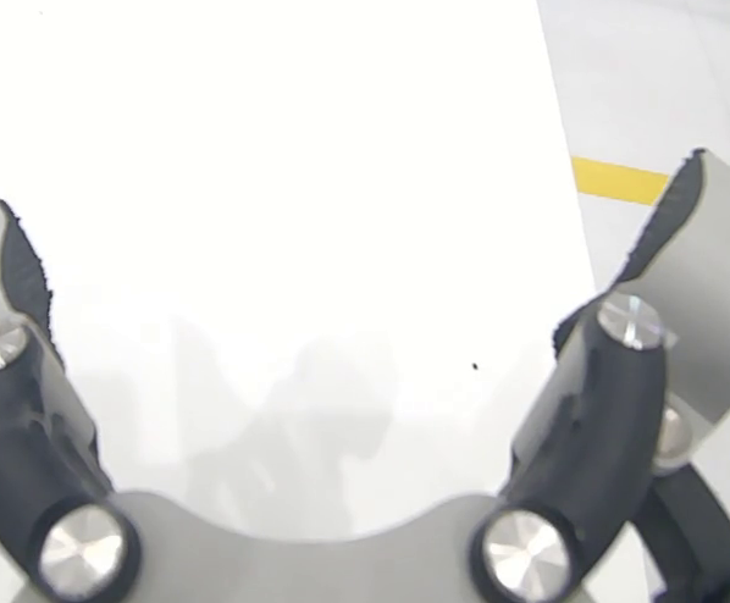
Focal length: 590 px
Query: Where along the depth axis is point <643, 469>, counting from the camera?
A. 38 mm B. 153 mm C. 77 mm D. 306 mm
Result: C
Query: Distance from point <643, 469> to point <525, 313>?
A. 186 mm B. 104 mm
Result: A
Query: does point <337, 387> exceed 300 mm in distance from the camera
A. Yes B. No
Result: B
